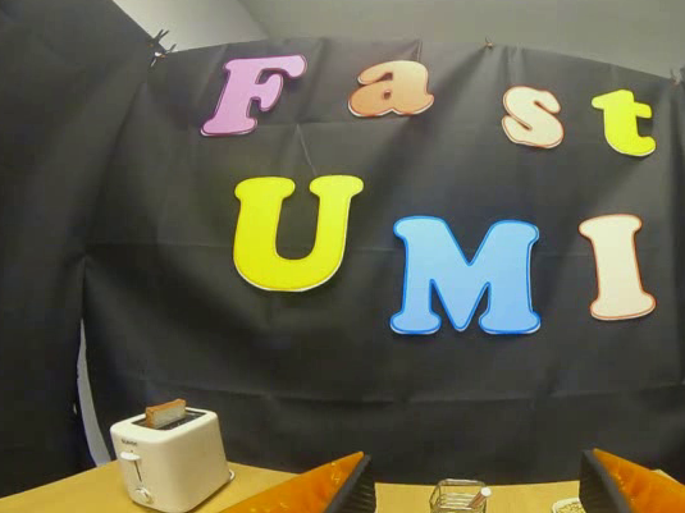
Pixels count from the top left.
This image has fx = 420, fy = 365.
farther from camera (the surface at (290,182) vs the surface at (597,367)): The surface at (290,182).
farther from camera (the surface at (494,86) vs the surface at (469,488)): The surface at (494,86).
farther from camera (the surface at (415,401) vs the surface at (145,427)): The surface at (415,401).
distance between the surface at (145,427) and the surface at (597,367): 84 centimeters.
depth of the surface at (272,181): 101 centimeters.
